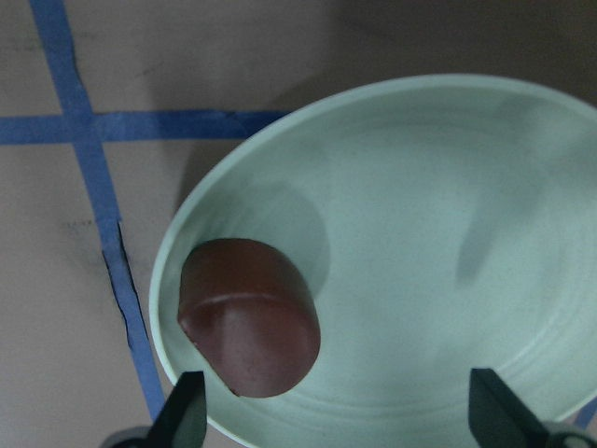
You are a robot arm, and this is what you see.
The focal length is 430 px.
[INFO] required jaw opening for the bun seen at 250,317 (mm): 63
